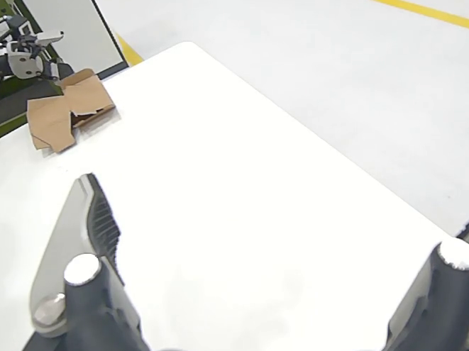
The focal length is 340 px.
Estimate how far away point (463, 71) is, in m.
1.54
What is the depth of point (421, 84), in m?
1.52
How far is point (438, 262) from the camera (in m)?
0.08
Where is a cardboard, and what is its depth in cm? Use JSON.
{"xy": [85, 98], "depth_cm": 65.4}
